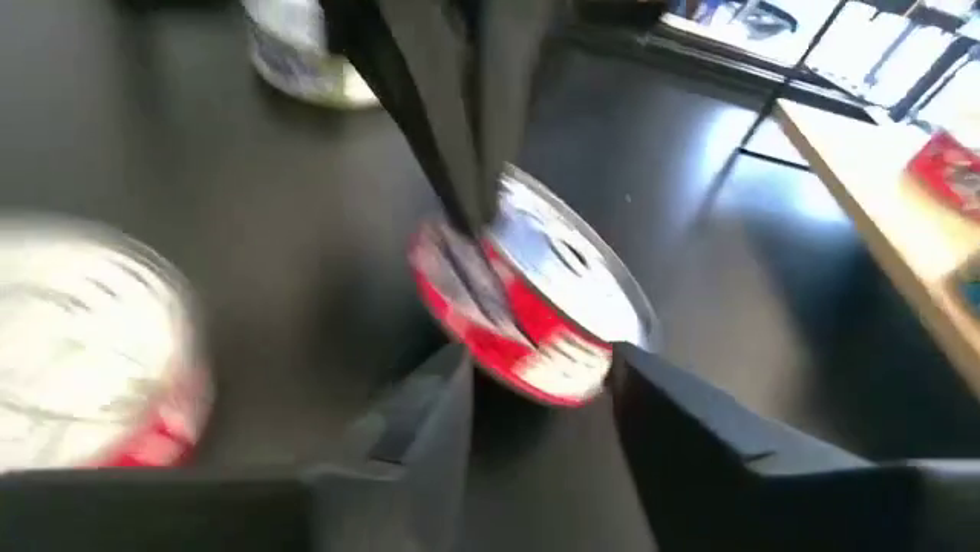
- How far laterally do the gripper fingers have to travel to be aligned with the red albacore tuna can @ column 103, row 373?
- From here, 4.3 inches to the left.
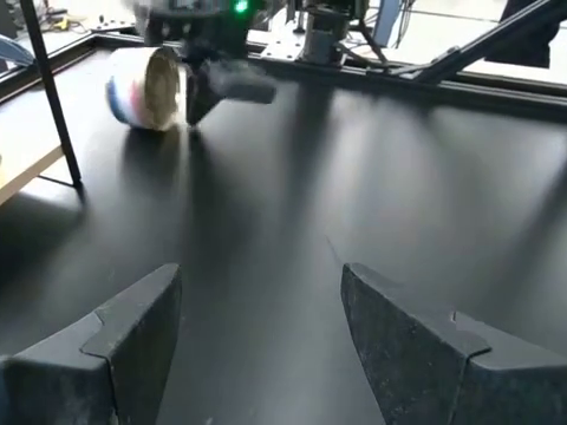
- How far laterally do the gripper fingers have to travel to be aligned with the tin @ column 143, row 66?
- From here, 3.8 inches to the left.
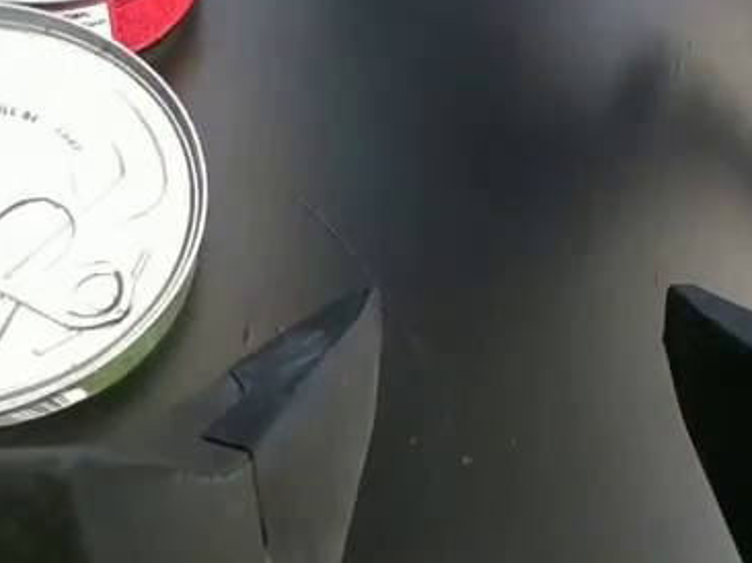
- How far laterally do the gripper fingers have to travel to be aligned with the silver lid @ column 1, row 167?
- From here, 4.1 inches to the left.
